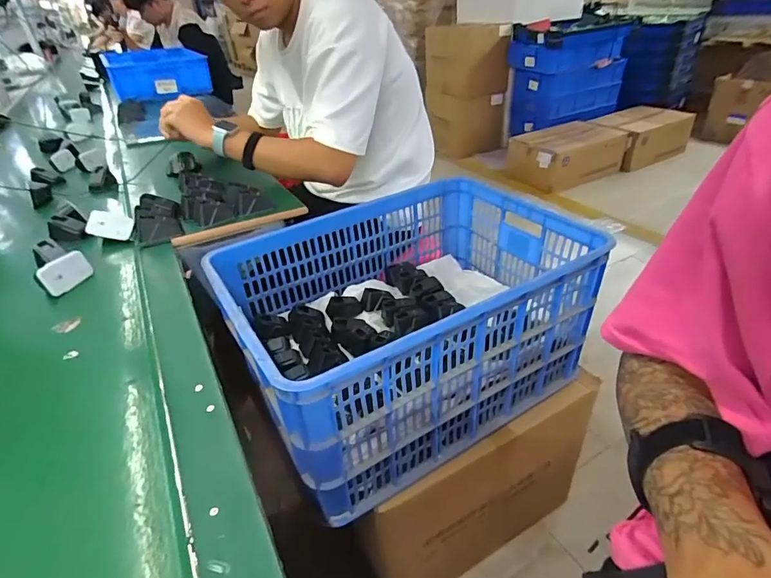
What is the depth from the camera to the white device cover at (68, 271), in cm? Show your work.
Opposite edges: (43, 287), (86, 258)
Physical size across the view ≈ 7.7 cm
Apparent size = √((86 - 43)² + (287 - 258)²) = 52 px
Focal length ≈ 440 px
Distance from the camera = focal length · physical size / apparent size = 440 · 7.7 / 52 = 65.2 cm
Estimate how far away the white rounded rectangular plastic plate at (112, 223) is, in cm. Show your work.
Opposite edges: (86, 221), (133, 229)
Physical size across the view ≈ 8.1 cm
Apparent size = √((133 - 86)² + (229 - 221)²) = 48 px
Distance from the camera = focal length · physical size / apparent size = 440 · 8.1 / 48 = 74.2 cm
